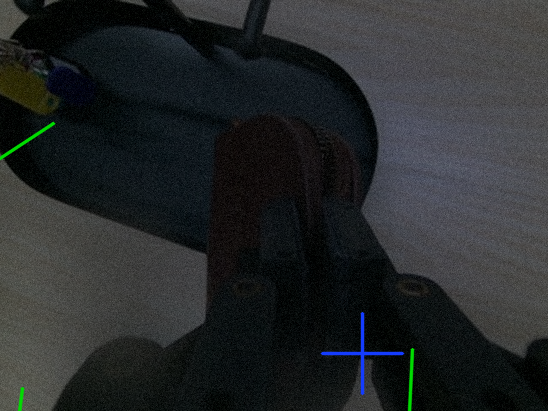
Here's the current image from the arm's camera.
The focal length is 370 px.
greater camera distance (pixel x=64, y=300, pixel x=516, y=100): Pixel x=64, y=300
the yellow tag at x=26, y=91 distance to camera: 23.9 cm
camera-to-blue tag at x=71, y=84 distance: 26.1 cm
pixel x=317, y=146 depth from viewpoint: 13.6 cm
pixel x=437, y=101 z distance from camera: 25.5 cm
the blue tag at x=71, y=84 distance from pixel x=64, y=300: 17.2 cm
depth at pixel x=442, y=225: 25.5 cm
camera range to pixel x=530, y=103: 24.5 cm
